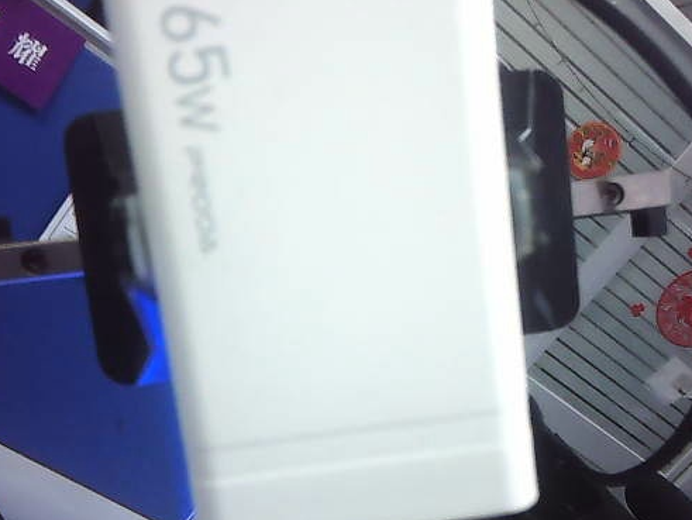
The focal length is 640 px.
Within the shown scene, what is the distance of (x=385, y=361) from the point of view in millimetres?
74

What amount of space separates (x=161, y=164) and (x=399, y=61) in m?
0.029

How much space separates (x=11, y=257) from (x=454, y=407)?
0.407 ft

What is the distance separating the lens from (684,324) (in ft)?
6.073

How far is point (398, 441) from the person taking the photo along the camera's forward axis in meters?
0.076

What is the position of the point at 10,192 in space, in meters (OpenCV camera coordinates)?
(-0.325, -0.065, 0.647)

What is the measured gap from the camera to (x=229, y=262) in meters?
0.073

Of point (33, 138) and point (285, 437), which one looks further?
point (33, 138)

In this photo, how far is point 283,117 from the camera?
7.2 centimetres

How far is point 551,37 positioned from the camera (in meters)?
1.649

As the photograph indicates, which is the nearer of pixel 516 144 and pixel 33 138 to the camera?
pixel 516 144

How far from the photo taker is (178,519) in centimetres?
77.4

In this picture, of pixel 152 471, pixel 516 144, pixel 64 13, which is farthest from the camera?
pixel 152 471

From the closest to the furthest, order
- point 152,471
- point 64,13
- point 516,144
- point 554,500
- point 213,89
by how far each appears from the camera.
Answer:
point 213,89 < point 516,144 < point 554,500 < point 64,13 < point 152,471

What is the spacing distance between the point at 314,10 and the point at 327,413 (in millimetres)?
45

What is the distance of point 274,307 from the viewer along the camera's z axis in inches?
2.89

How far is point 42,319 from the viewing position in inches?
27.40

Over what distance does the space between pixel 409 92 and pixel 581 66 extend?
5.795 ft

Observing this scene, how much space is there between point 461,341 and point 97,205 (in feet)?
0.316

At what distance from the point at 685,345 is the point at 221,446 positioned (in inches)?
82.25

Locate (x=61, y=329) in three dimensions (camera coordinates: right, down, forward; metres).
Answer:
(-0.303, 0.074, 0.700)

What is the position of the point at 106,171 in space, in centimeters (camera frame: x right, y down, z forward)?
(-5.0, -1.8, 13.9)

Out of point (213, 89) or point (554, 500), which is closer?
point (213, 89)
